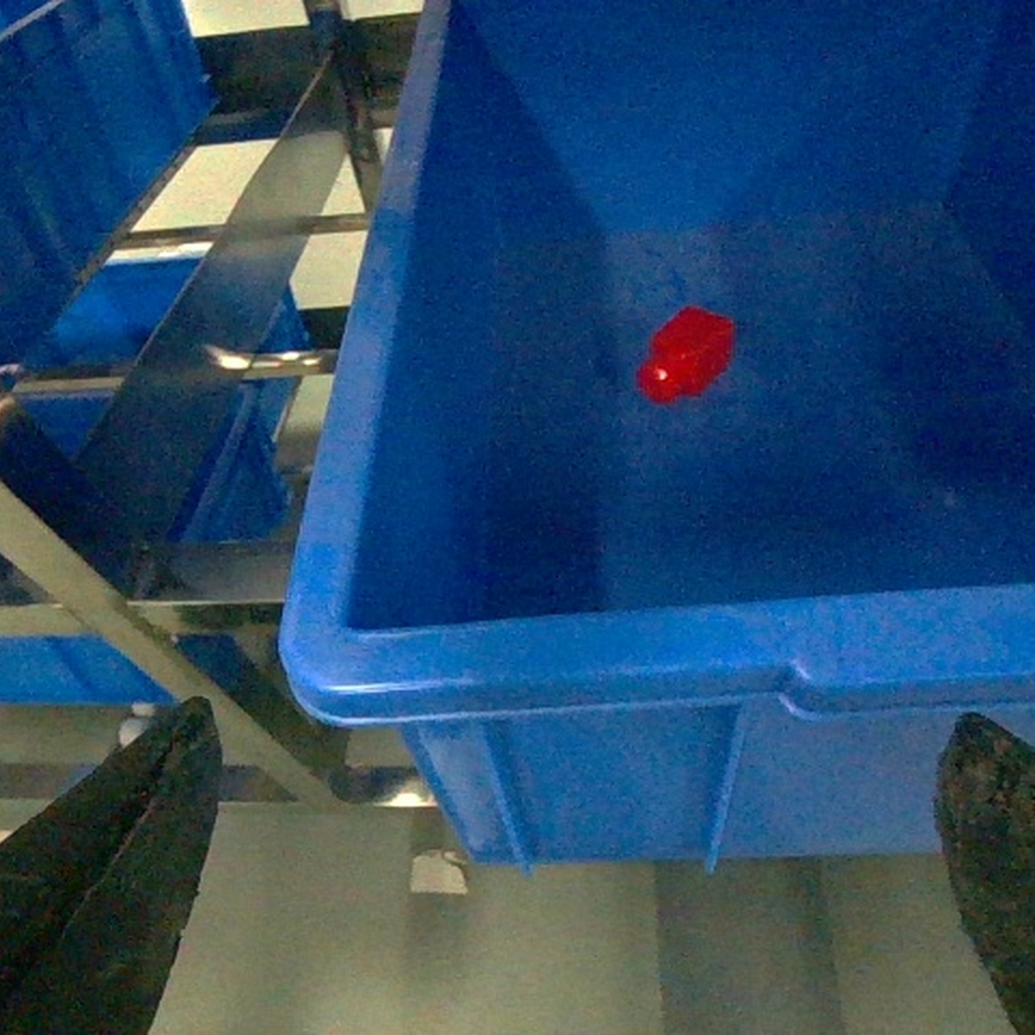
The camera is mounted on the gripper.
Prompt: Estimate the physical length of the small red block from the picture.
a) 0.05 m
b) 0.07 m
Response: b

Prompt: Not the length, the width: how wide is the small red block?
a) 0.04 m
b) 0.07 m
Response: a

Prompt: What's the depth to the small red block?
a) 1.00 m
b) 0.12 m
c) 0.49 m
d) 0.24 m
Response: c

